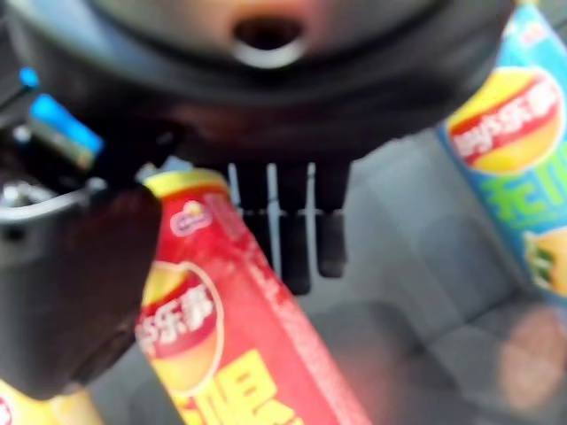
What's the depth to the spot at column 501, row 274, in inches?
around 9.8 in

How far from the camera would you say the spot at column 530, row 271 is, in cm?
around 16.1 cm

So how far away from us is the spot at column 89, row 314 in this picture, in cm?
around 6.9 cm

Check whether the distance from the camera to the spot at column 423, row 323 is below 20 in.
yes

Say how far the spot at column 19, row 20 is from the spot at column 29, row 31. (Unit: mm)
around 2 mm

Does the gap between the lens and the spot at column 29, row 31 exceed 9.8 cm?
no

